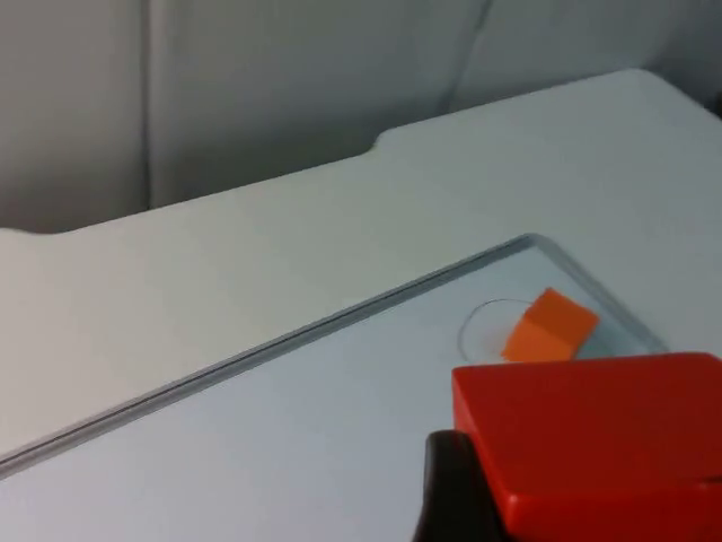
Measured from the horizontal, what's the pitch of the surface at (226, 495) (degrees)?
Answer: 0°
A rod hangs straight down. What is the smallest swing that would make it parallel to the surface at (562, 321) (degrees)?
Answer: 88°
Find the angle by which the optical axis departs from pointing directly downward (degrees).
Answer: 47°
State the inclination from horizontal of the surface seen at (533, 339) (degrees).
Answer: 87°
